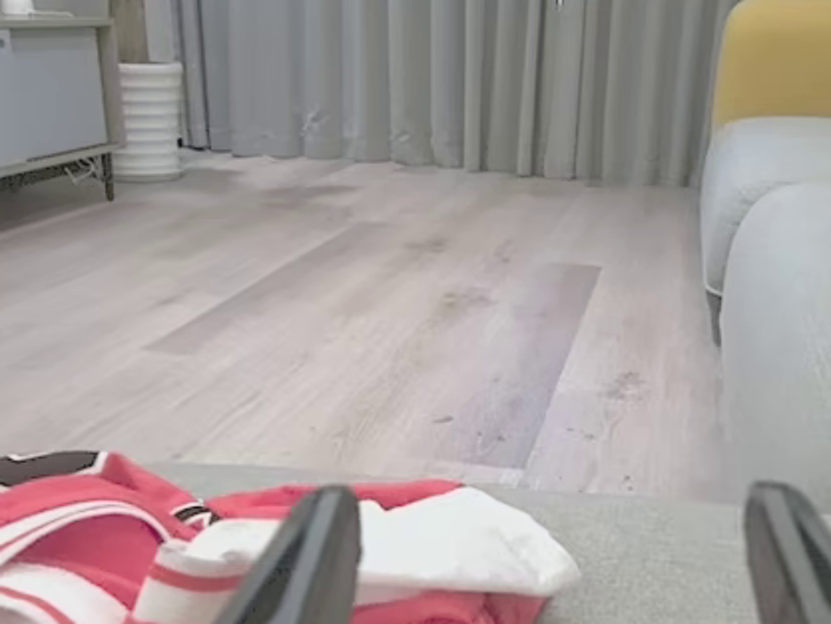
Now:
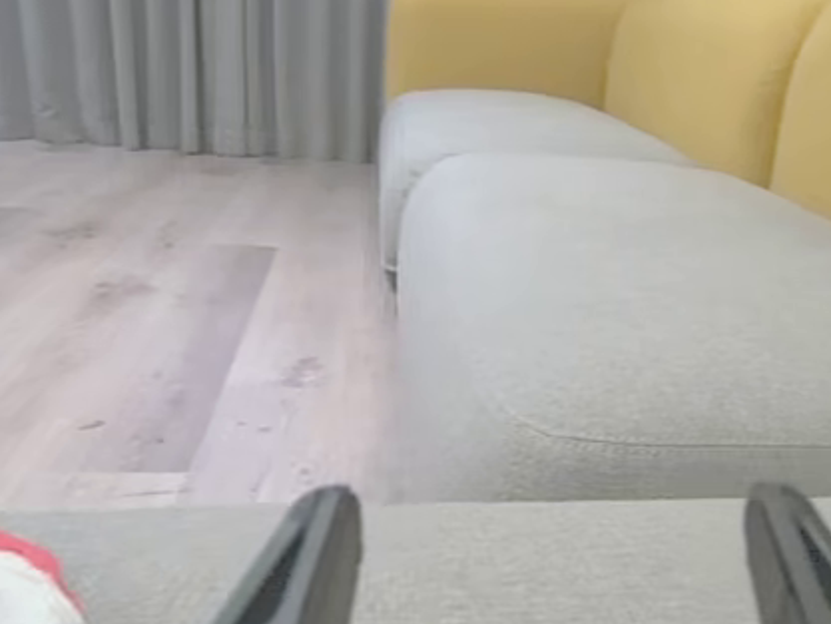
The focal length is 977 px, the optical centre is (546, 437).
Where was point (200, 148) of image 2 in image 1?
[531, 171]
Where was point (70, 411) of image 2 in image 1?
[425, 406]
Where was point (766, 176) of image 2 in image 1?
out of view
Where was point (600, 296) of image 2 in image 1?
out of view
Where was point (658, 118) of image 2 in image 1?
out of view
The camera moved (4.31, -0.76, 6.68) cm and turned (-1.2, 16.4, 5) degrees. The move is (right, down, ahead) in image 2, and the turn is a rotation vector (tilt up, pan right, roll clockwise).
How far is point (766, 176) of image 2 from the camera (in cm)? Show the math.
Same point in image 1: out of view, so can't triangulate
Depth ~ 167.3 cm
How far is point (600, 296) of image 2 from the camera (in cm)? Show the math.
Same point in image 1: out of view, so can't triangulate
Depth ~ 76.9 cm
